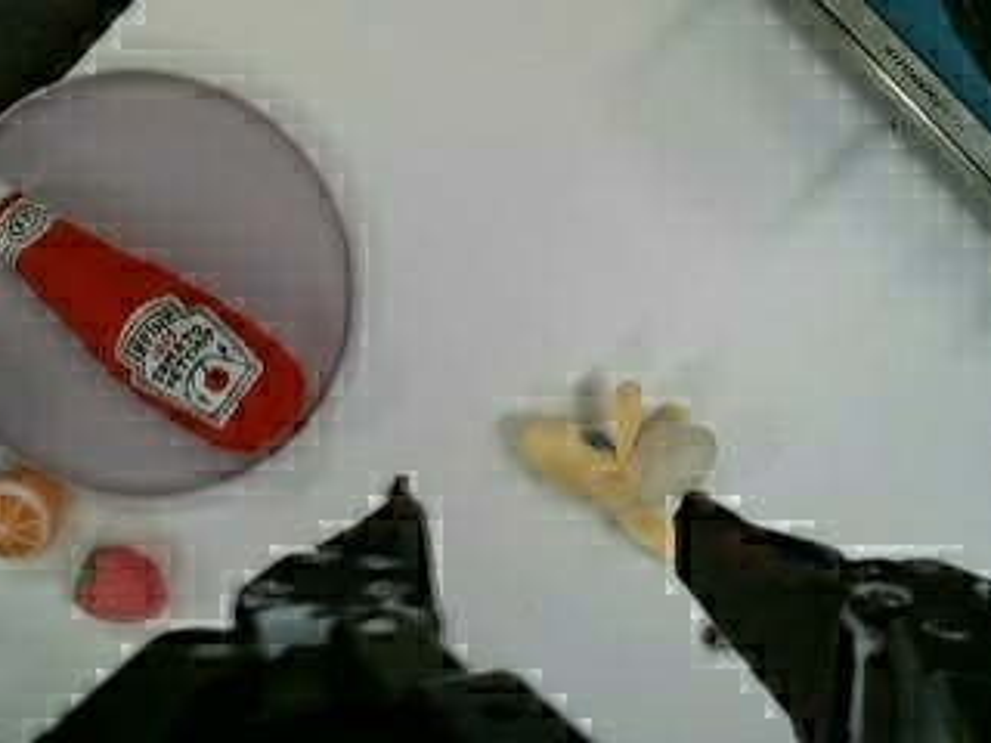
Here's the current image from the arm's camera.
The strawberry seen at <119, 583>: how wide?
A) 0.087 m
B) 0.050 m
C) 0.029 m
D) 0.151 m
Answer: B)
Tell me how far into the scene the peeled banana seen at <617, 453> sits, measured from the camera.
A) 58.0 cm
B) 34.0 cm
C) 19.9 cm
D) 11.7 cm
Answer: A)
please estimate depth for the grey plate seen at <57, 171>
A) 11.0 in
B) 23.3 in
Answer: B)
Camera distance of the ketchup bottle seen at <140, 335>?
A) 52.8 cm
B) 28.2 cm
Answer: A)
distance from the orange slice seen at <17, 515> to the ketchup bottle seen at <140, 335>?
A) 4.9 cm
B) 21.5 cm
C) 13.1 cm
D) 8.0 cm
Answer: C)
